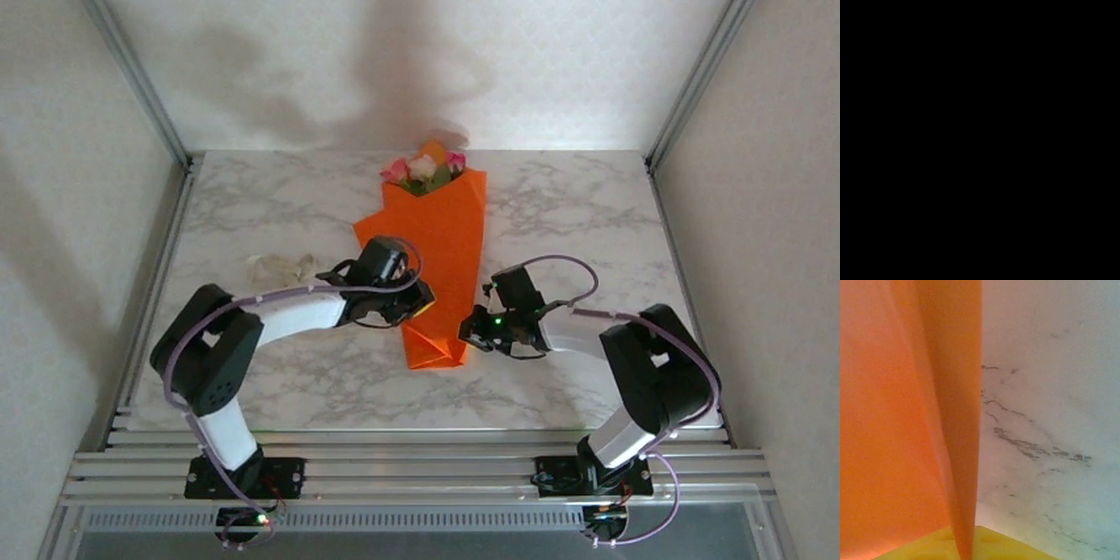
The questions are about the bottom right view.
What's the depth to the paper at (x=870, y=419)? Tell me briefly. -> The depth at the paper at (x=870, y=419) is 4.6 inches.
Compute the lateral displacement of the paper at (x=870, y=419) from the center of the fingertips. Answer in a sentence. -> Measured left/right from the fingertips, the paper at (x=870, y=419) sits 1.7 inches to the left.
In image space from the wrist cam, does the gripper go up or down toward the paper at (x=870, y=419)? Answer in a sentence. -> Pointing the TCP at the paper at (x=870, y=419) means moving it in the image up.
